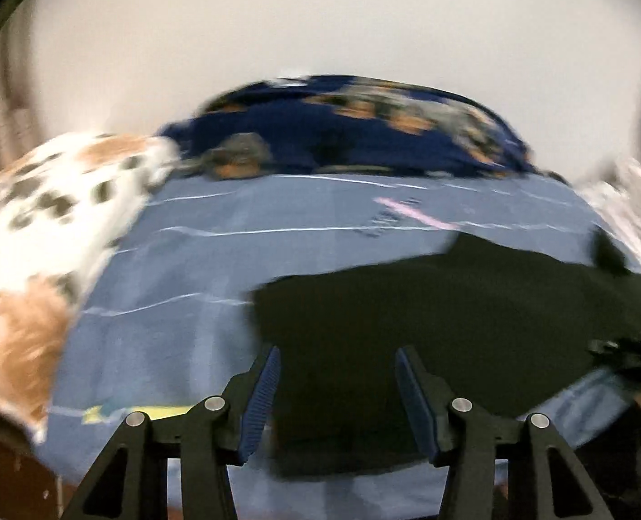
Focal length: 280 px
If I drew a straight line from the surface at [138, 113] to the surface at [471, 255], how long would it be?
75.0 cm
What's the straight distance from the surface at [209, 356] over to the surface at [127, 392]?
9.9 cm
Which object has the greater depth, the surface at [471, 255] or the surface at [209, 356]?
the surface at [471, 255]
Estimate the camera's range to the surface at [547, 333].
23.5 cm
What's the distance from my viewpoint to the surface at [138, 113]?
50.3 cm
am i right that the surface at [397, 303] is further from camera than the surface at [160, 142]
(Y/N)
N
